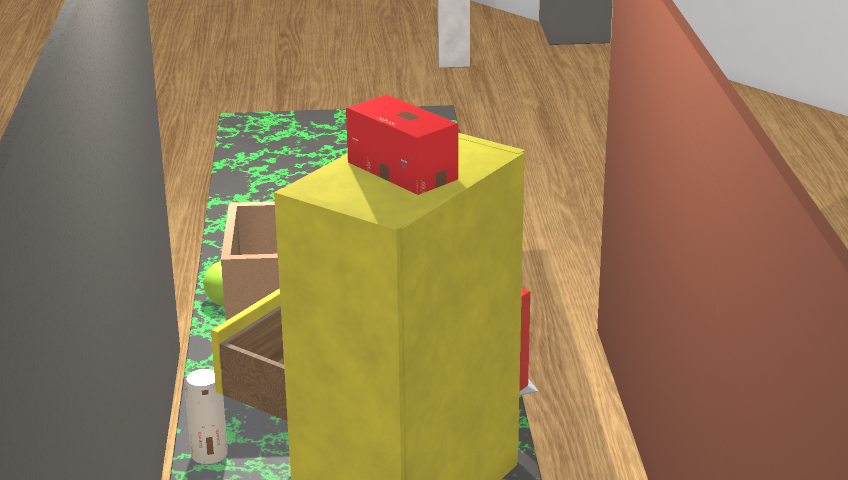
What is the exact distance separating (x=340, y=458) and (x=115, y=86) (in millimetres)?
1057

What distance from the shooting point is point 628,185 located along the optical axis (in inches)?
128.43

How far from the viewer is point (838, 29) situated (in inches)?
192.31

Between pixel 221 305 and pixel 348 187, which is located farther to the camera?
pixel 221 305

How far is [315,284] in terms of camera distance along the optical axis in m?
1.87

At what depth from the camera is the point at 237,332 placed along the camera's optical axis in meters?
2.09

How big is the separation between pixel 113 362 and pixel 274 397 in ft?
2.10

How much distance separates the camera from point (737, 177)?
2.38 m

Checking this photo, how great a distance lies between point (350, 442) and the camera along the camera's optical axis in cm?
194.6

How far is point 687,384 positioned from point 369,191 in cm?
112.4

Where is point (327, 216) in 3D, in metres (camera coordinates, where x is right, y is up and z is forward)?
(-0.116, 0.028, 1.816)

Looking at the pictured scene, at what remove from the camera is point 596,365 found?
11.767ft

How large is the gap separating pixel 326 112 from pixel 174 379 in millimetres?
719

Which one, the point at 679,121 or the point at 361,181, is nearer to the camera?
the point at 361,181

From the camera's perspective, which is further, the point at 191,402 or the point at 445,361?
the point at 191,402

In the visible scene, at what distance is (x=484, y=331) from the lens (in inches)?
78.40

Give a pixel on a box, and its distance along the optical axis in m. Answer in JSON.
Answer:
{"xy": [402, 143], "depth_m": 1.834}

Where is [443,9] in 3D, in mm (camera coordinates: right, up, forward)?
(68, 807, 5304)
